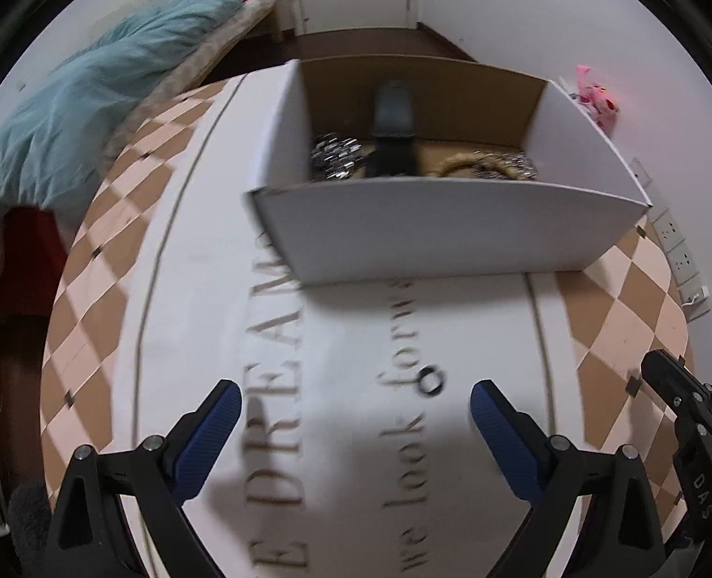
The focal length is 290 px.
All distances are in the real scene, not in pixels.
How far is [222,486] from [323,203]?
0.134 metres

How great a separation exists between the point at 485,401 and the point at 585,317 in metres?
0.098

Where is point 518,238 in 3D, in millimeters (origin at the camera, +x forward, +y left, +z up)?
(111, -72, 23)

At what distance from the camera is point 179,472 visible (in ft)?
0.182

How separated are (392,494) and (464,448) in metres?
0.038

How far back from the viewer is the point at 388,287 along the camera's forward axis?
14.4 centimetres

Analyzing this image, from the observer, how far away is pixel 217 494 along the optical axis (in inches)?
4.00

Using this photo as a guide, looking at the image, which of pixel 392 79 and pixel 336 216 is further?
pixel 392 79

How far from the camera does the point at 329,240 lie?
10.8cm

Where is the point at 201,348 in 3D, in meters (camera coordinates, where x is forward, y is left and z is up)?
(0.133, 0.081, -0.031)

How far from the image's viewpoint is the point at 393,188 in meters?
0.083

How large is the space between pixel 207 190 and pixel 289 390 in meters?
0.153

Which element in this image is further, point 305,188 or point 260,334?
point 260,334

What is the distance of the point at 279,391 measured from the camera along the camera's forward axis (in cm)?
12.4

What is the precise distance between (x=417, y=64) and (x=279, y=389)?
0.656ft

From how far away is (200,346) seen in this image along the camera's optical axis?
0.439 feet

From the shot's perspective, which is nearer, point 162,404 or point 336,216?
point 336,216

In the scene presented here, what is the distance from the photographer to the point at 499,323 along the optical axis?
13.4 centimetres

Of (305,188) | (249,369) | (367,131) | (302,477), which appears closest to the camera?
(305,188)

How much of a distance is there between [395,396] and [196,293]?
0.396 ft

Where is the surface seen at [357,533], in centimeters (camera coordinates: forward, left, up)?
(9.4, -0.1, -10.9)

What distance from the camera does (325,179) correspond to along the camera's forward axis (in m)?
0.174

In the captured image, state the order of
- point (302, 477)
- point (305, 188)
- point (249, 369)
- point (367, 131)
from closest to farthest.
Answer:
point (305, 188) < point (302, 477) < point (249, 369) < point (367, 131)
